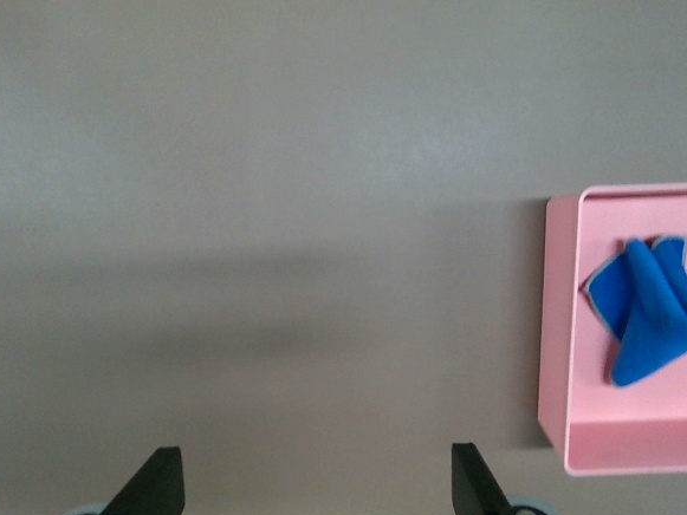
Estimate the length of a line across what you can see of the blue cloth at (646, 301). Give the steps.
Actual size ≈ 15.7 cm
Opposite edges: (628, 240), (665, 365)
Apparent size = √((665 - 628)² + (365 - 240)²) = 130 px
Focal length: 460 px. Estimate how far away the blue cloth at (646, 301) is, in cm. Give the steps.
Distance from the camera = focal length · actual size / apparent size = 460 · 15.7 / 130 = 55.6 cm
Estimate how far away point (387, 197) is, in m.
0.56
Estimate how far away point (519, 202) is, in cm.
55.9
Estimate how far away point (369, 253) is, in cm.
57.0
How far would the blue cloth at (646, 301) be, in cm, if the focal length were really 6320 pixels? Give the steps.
Distance from the camera = focal length · actual size / apparent size = 6320 · 15.7 / 130 = 763.3 cm
